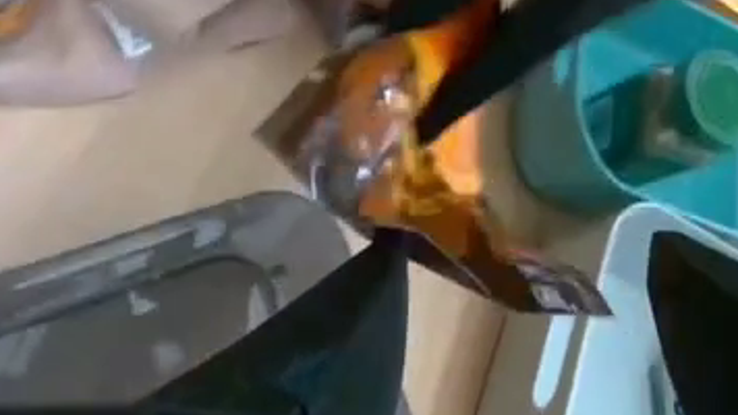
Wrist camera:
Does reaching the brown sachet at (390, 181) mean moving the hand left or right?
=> Left, no doubt.
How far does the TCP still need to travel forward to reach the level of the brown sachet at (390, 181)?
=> Roughly 24 millimeters.
